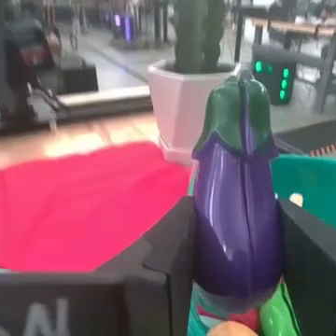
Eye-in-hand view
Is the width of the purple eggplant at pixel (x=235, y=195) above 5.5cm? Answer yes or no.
No.

